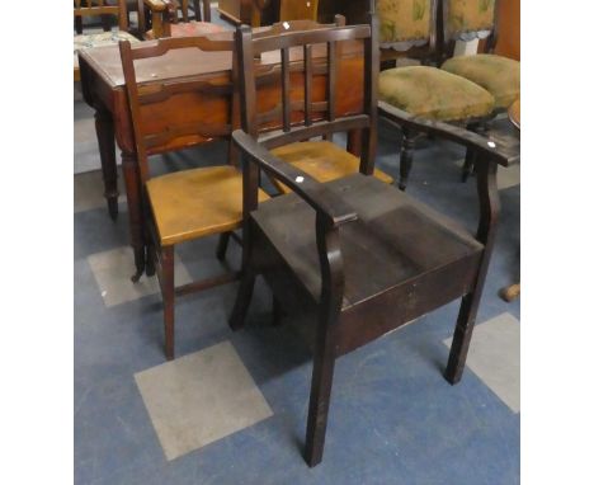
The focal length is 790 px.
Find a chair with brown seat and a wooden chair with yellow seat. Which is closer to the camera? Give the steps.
Chair with brown seat: pixel (352, 225), depth: about 203.6 cm
Wooden chair with yellow seat: pixel (191, 187), depth: about 227.3 cm
Depths: 203.6 < 227.3
Answer: chair with brown seat
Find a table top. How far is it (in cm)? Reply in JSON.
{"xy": [185, 61], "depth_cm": 238.1}
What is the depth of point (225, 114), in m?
2.324
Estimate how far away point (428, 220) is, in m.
2.047
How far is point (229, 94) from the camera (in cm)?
229.4
